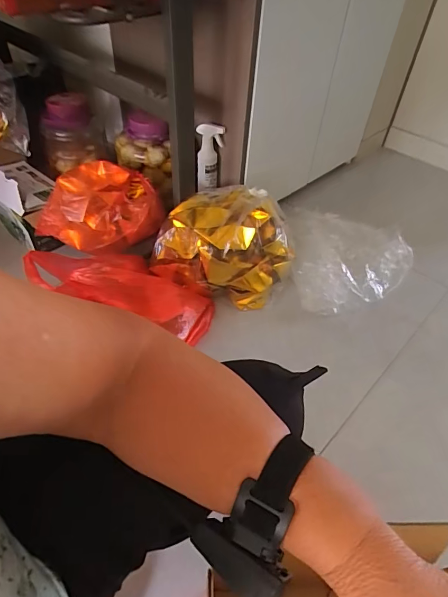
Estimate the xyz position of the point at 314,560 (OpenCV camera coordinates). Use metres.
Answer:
(0.053, 0.152, 0.225)

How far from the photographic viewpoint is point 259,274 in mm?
1018

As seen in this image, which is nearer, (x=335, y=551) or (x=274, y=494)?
(x=335, y=551)

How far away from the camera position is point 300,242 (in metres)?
1.097

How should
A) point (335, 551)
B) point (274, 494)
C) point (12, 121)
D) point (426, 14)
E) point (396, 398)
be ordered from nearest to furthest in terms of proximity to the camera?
point (335, 551)
point (274, 494)
point (396, 398)
point (12, 121)
point (426, 14)

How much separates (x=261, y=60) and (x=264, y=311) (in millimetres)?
710

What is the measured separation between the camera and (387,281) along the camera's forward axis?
1.120m

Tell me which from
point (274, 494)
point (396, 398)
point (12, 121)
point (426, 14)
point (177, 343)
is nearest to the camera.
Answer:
point (274, 494)

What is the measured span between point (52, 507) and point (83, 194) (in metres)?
0.786

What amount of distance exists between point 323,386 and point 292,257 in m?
0.366

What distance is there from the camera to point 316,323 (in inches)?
39.40

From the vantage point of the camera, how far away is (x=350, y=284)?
1053mm

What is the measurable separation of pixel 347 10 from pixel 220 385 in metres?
1.319

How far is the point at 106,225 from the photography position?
0.983m

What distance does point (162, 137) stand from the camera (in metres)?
1.037

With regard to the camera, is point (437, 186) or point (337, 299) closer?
point (337, 299)

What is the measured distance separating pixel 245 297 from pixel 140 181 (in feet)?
1.358

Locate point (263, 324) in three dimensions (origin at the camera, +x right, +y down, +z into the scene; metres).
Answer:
(0.104, 0.069, 1.016)

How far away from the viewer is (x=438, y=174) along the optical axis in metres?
1.464

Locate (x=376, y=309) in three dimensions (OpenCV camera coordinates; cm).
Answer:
(41.3, 3.0, 103.8)

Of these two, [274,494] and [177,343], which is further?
[177,343]

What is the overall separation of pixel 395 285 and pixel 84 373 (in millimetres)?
1065

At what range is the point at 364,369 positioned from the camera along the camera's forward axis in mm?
926
